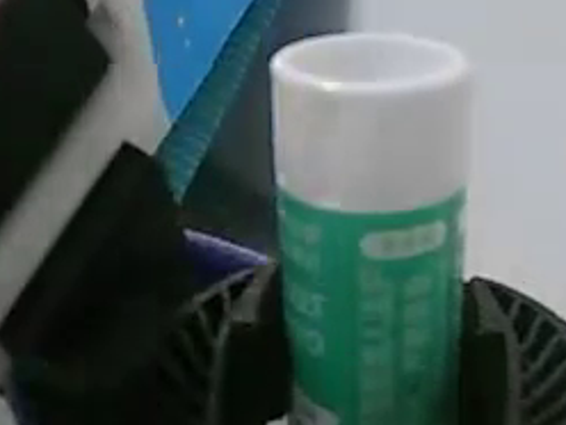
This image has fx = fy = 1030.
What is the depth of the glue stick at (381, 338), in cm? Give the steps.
Physical span: about 1.8 cm
Endpoints: (290, 342), (459, 336)
Apparent span = sqrt((459 - 290)^2 + (342 - 336)^2) = 169 px
Distance from the camera = focal length * physical span / apparent span = 1030 * 1.8 / 169 = 11.0 cm
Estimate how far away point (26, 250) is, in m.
0.104
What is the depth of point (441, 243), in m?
0.105
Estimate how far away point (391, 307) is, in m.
0.105
